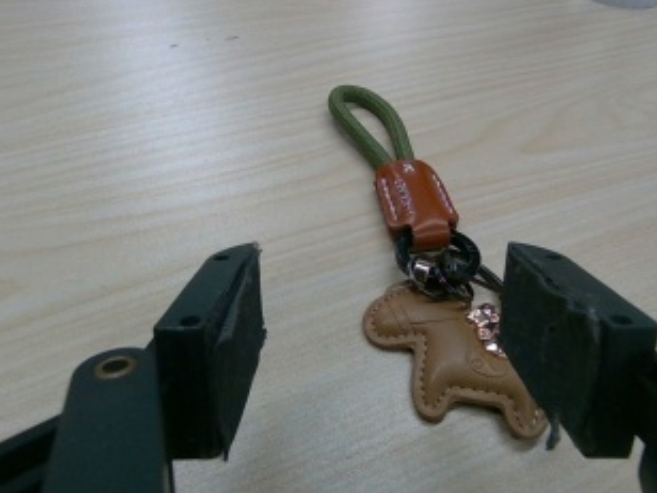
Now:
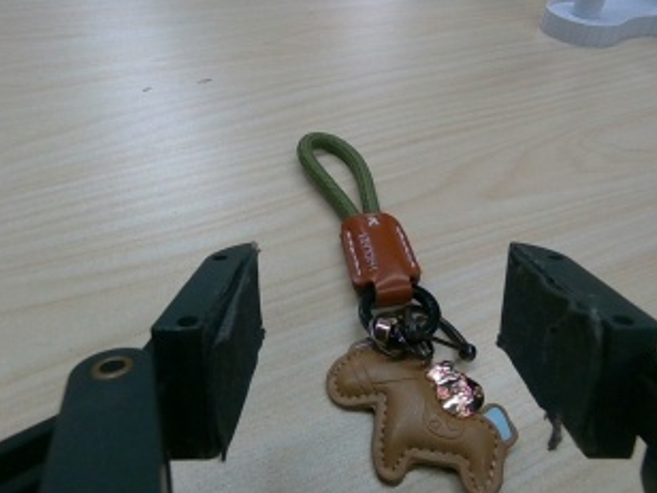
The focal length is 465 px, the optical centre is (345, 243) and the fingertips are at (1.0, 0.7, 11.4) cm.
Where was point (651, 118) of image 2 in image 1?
out of view
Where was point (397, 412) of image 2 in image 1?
[438, 352]
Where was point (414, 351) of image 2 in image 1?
[455, 291]
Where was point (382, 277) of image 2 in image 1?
[419, 222]
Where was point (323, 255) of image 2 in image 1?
[357, 202]
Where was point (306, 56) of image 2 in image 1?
[334, 16]
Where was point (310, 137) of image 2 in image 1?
[341, 90]
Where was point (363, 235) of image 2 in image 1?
[399, 181]
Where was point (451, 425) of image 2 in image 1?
[494, 365]
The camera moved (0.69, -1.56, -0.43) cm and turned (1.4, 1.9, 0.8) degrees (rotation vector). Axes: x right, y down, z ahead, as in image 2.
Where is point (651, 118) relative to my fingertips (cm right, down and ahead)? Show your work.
Match in image 1: out of view, so can't triangulate
Estimated depth ≈ 27.0 cm
Right of the camera ≈ 18.0 cm
Down from the camera ≈ -7.4 cm
From the fingertips = (right, down, depth) − fingertips = (18.0, -7.4, 27.0) − (1.0, 0.7, 11.4) = (17.0, -8.1, 15.6) cm
Between the fingers? no
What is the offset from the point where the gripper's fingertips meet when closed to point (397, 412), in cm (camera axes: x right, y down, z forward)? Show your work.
Match in image 1: (438, 352)
Lens distortion: small
Without the rotation = (438, 352) rotated by (-1.4, -1.9, -0.8) degrees = (424, 362)
Shift in y = 362 − 412 = -50 px
Pixels from centre = 362 − 243 = 119 px
Depth = (focal length × move down − pixels from centre × move ahead) / shift = (465 × (-1.56) − 119 × (-0.43)) / (-50) = (-725.4 − (-51.17)) / (-50) = -674.23 / (-50) = 13.5 cm
Right of the camera = (x − centre x) × depth / focal length = (397 − 345) × 13.5 / 465 = 1.5 cm
Down from the camera = (y − centre y) × depth / focal length = (412 − 243) × 13.5 / 465 = 4.9 cm
From the fingertips = (right, down, depth) − fingertips = (1.5, 4.9, 13.5) − (1.0, 0.7, 11.4) = (0.5, 4.2, 2.1) cm
Between the fingers? no
